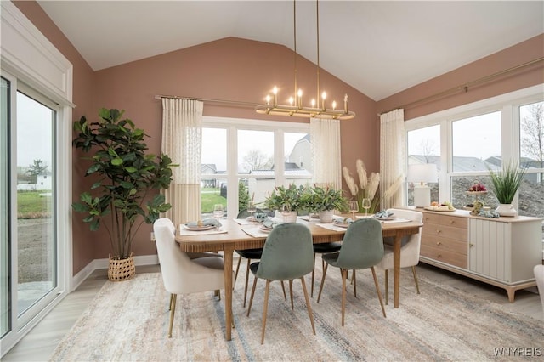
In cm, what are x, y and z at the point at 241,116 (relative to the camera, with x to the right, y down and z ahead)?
(-47, -101, 445)

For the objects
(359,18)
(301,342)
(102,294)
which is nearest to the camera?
(301,342)

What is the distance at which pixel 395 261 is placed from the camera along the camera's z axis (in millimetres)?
2648

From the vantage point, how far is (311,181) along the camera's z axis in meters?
4.81

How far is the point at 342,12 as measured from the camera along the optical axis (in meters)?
3.53

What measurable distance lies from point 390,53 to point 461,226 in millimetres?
2461

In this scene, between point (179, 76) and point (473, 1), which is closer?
point (473, 1)

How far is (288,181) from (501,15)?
3286mm

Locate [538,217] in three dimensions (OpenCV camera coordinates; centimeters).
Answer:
(285, 39, 303)

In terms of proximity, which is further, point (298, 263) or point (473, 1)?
point (473, 1)

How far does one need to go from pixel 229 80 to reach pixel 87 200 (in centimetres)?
258

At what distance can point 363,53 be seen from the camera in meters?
4.14

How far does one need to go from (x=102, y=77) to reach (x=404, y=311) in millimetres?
4479

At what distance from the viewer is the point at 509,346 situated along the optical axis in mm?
2006

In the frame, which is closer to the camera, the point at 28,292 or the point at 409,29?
the point at 28,292

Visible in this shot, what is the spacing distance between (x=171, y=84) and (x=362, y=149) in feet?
11.1

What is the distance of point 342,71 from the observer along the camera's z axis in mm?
4766

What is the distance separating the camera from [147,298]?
2834 mm

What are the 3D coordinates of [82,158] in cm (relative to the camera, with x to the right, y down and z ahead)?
(-203, -24, 303)

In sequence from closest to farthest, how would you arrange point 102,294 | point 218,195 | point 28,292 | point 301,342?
point 301,342 < point 28,292 < point 102,294 < point 218,195

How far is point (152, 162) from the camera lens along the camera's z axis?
136 inches

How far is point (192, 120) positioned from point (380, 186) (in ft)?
10.9

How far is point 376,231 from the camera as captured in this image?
239 cm
